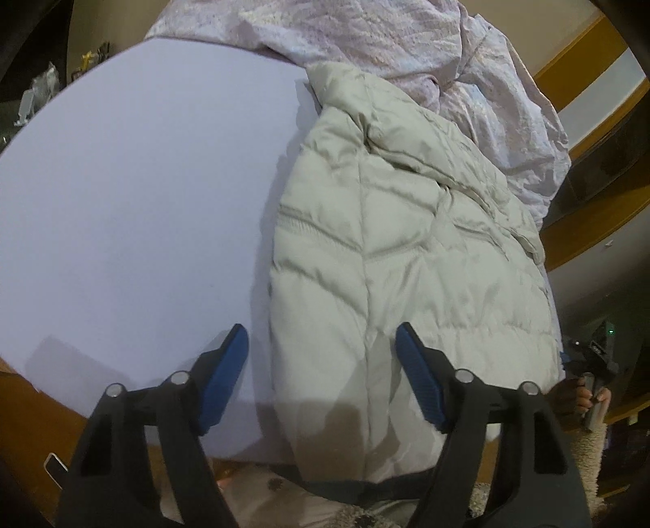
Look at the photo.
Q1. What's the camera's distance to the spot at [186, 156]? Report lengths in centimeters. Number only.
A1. 15.7

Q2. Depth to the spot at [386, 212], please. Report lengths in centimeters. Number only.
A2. 17.4

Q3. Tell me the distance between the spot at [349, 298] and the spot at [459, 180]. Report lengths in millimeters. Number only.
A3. 193

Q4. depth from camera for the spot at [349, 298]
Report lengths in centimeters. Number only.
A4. 12.7

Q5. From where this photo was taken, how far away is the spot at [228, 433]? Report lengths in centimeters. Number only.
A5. 10.1

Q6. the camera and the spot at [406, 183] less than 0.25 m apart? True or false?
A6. True.

